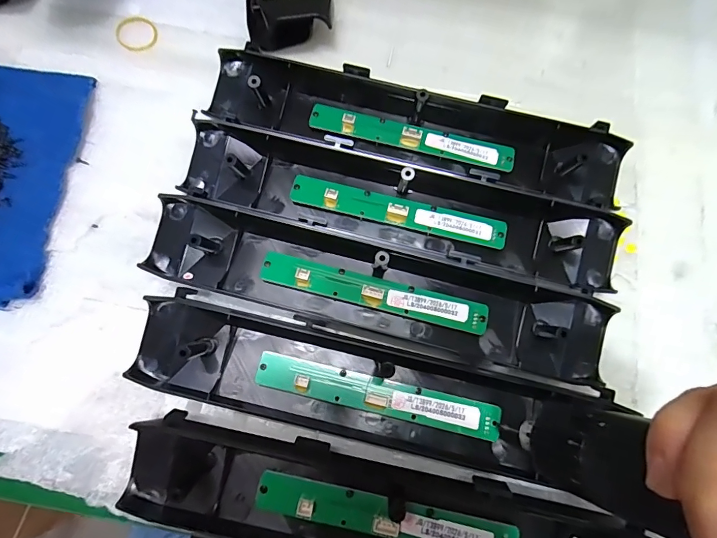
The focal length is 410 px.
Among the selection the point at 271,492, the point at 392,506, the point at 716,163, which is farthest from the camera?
the point at 716,163

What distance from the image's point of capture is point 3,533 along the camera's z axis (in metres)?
0.624

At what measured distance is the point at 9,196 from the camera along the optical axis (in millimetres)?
259

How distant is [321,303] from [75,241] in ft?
0.529

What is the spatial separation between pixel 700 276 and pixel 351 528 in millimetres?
267

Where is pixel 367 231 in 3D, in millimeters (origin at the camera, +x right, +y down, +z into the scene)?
(6, -24, 262)

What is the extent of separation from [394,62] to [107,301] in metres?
0.254

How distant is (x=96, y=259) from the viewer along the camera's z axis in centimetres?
25.4

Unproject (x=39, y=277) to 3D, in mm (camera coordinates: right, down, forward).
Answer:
(-197, 6, 252)

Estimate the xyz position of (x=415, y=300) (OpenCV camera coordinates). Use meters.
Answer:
(0.035, 0.019, 0.244)

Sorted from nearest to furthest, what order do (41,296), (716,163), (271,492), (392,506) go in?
1. (392,506)
2. (271,492)
3. (41,296)
4. (716,163)

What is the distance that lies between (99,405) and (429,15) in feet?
1.143

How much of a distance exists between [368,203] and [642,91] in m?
0.228

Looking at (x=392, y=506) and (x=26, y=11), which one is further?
(x=26, y=11)

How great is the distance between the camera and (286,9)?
10.95 inches

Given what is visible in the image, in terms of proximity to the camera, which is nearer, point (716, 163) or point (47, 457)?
point (47, 457)

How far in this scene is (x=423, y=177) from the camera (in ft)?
0.878

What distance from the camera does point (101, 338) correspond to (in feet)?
0.785

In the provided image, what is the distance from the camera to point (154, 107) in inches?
11.10

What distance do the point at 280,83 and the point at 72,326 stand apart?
0.204 metres

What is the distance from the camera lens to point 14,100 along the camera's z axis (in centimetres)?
27.6

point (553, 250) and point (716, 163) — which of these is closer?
point (553, 250)

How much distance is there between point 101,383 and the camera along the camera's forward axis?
23.2cm
